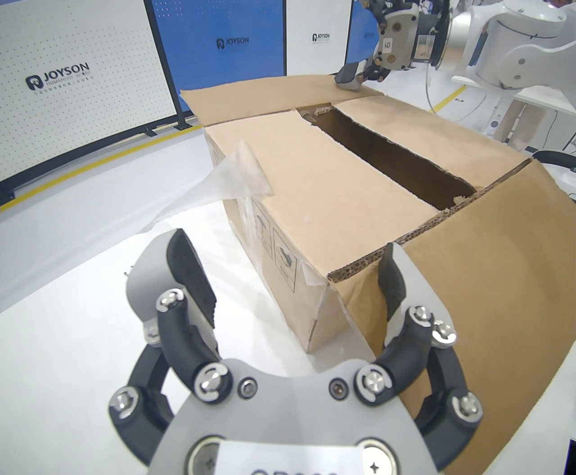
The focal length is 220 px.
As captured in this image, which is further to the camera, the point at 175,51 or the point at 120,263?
the point at 175,51

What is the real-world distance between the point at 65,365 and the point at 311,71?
375.6 centimetres

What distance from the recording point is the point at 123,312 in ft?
0.86

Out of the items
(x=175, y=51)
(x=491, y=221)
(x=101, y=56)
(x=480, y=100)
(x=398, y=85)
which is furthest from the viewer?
(x=398, y=85)

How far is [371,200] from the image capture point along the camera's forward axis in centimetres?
16.0

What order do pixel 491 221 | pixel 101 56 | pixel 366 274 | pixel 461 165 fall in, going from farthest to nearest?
pixel 101 56
pixel 461 165
pixel 491 221
pixel 366 274

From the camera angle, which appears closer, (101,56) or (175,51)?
(101,56)

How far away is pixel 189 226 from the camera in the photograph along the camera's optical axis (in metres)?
0.36

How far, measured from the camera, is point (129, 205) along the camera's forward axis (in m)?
1.31

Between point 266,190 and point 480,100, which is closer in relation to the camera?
point 266,190

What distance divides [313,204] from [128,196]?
163.9 centimetres

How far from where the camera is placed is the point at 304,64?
110.72 inches

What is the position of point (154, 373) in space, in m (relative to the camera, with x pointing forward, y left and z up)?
(0.074, 0.050, -0.048)

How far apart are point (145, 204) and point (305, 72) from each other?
284.8 centimetres

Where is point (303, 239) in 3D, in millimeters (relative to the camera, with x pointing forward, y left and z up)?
(142, -8, -1)

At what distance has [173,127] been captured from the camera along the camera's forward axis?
6.633 feet

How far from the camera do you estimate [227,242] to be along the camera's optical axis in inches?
13.54

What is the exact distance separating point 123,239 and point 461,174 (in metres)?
1.43

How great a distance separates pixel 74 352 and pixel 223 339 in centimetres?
17.6

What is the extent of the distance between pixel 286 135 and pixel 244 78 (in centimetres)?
269.3

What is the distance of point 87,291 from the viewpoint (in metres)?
0.28

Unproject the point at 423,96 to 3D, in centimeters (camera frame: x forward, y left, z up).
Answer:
(298.3, -188.8, 205.1)

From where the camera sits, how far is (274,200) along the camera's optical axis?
6.58 inches
